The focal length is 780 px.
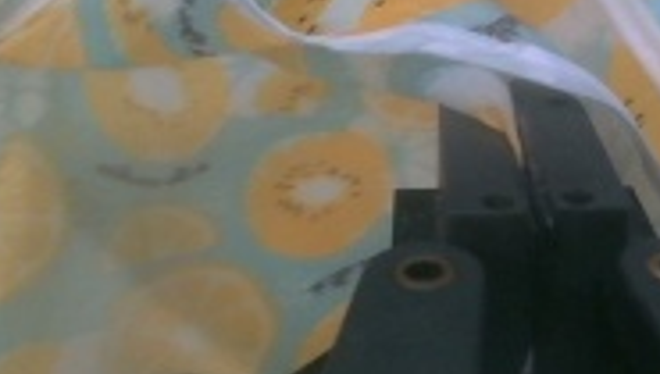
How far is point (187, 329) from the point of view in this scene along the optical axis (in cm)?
21.6

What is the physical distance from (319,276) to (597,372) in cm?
13.5

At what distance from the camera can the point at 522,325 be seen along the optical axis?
83 mm

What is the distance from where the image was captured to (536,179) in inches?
3.39

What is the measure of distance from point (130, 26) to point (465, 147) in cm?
15.0

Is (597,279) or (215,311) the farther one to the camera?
(215,311)

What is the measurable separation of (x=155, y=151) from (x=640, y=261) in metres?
0.181

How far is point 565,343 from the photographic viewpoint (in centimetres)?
8.1

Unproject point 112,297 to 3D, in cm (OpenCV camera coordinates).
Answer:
(-5.8, 2.9, 22.4)

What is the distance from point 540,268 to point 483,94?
45 millimetres

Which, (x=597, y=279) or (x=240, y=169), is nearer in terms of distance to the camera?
(x=597, y=279)

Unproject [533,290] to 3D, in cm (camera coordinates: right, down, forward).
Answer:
(2.2, 1.1, 8.2)

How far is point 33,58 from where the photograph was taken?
0.773 ft

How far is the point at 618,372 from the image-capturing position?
76 mm

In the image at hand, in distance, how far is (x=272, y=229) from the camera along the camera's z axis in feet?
0.734

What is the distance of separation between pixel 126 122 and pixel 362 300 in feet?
0.579

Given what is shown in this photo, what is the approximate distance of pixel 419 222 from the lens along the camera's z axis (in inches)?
3.58

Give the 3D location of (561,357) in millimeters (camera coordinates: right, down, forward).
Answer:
(25, 18, 82)

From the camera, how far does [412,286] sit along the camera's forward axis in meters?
0.071
